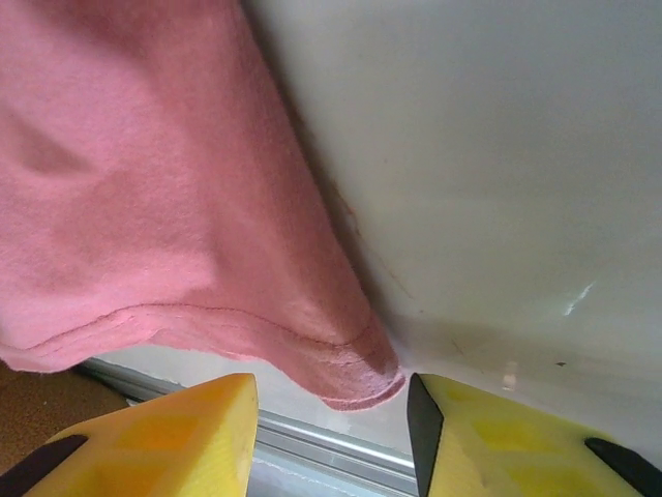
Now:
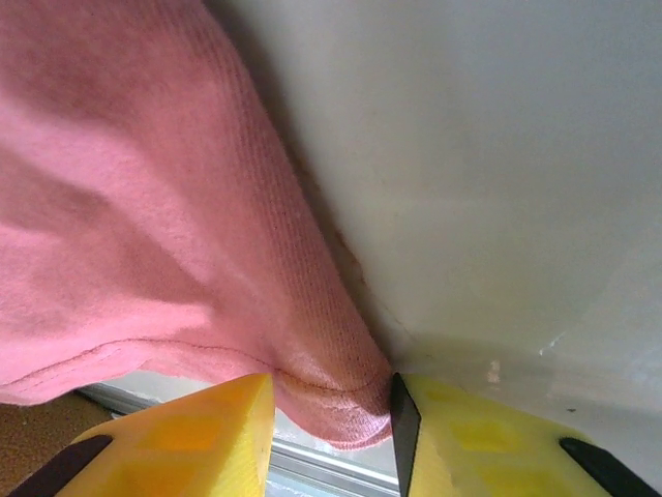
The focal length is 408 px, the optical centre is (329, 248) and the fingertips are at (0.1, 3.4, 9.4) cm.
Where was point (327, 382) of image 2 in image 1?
[319, 333]
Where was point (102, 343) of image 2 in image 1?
[117, 308]
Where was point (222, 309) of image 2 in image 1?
[225, 262]
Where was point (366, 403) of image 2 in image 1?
[359, 359]
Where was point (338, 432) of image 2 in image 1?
[334, 388]
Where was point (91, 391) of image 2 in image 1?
[107, 375]
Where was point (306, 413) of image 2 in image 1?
[304, 369]
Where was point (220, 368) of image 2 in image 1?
[226, 330]
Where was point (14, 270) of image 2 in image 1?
[37, 224]
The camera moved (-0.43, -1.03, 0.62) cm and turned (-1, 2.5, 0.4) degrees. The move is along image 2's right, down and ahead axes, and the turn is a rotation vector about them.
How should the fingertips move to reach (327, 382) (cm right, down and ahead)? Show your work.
Match in image 1: (319, 333)
Lens distortion: small
Corrected for the turn = (319, 333) rotated by (1, -2.5, -0.4) degrees = (302, 326)
Disparity in y = 326 - 382 = -56 px
Pixels from centre = 326 - 248 = 78 px
Depth = (focal length × move down - pixels from centre × move ahead) / disparity = (408 × (-1.03) - 78 × 0.62) / (-56) = (-420.24 - 48.36) / (-56) = -468.6 / (-56) = 8.4 cm
Right of the camera = (x - centre x) × depth / focal length = (327 - 329) × 8.4 / 408 = 0.0 cm
Down from the camera = (y - centre y) × depth / focal length = (382 - 248) × 8.4 / 408 = 2.8 cm
Offset = (right, down, depth) - fingertips = (0.0, 2.8, 8.4) - (0.1, 3.4, 9.4) = (-0.1, -0.6, -1.0) cm
Is that point where the fingertips would close? maybe
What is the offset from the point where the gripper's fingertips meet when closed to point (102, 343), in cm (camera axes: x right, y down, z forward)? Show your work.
Match in image 1: (117, 308)
Lens distortion: small
Corrected for the turn = (117, 308) rotated by (1, -2.5, -0.4) degrees = (95, 304)
Disparity in y = 304 - 343 = -39 px
Pixels from centre = 304 - 248 = 56 px
Depth = (focal length × move down - pixels from centre × move ahead) / disparity = (408 × (-1.03) - 56 × 0.62) / (-39) = (-420.24 - 34.72) / (-39) = -454.96 / (-39) = 11.7 cm
Right of the camera = (x - centre x) × depth / focal length = (102 - 329) × 11.7 / 408 = -6.5 cm
Down from the camera = (y - centre y) × depth / focal length = (343 - 248) × 11.7 / 408 = 2.7 cm
Offset = (right, down, depth) - fingertips = (-6.5, 2.7, 11.7) - (0.1, 3.4, 9.4) = (-6.6, -0.7, 2.3) cm
Is that point where the fingertips would close? no
